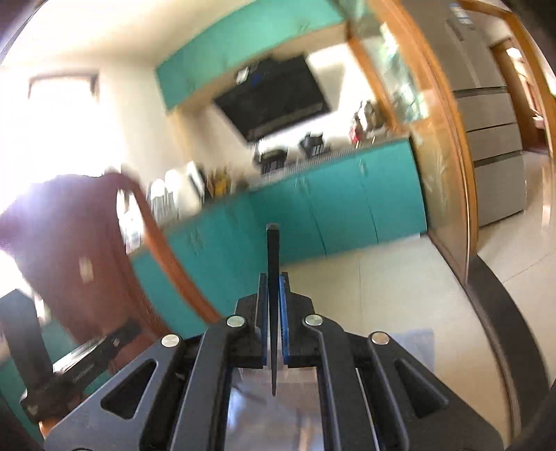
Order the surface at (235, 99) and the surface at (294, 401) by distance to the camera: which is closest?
The surface at (294, 401) is in front.
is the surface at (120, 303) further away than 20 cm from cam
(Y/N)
Y
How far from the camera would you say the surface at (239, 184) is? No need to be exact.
The depth is 210 cm.
